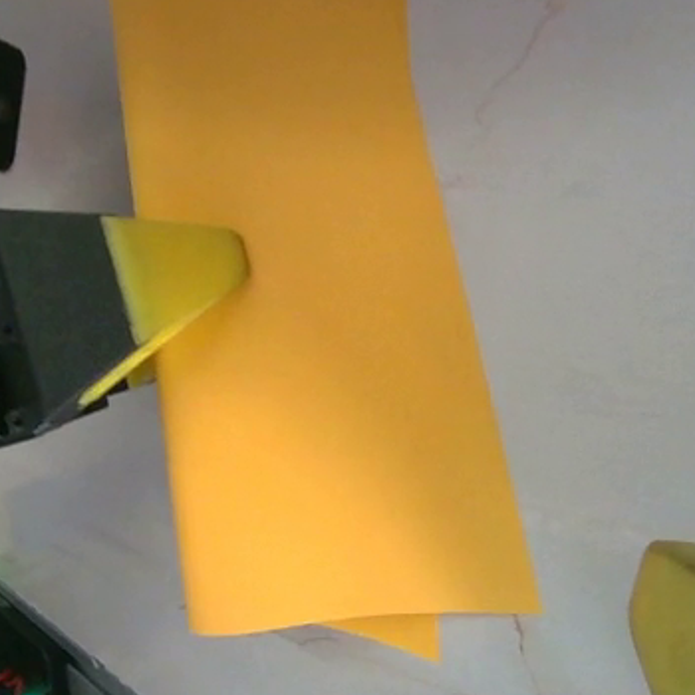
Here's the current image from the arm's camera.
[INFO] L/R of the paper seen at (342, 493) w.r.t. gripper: right
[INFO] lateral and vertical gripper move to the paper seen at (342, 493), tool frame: right by 0.024 meters, then down by 0.077 meters
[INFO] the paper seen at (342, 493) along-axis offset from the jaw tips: 0.104 meters
